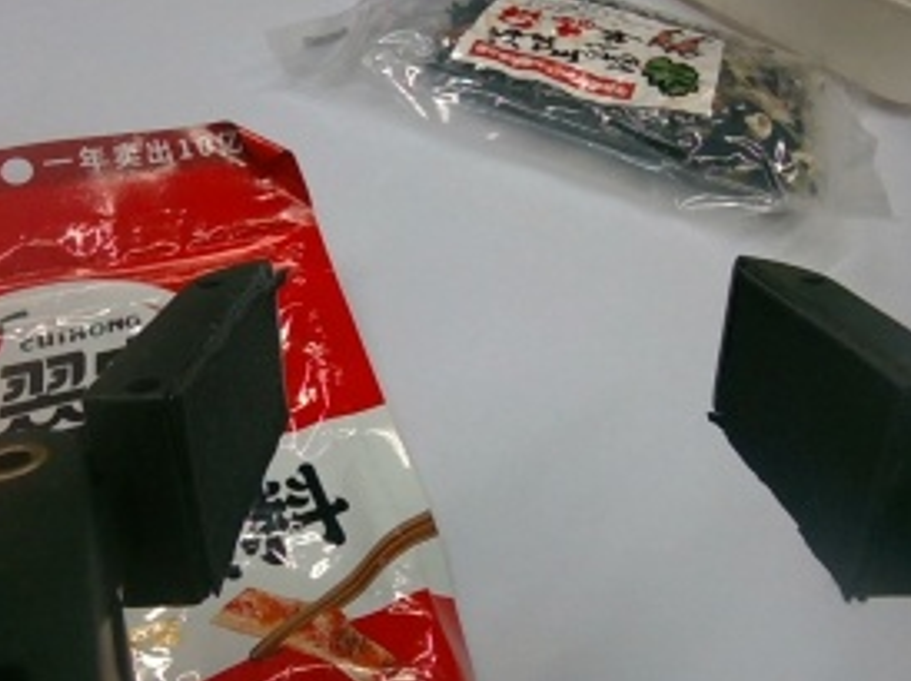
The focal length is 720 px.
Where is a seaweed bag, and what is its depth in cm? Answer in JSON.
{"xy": [689, 104], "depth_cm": 31.7}
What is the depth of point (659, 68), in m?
0.340
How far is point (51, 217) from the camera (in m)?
0.200
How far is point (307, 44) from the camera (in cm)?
34.6
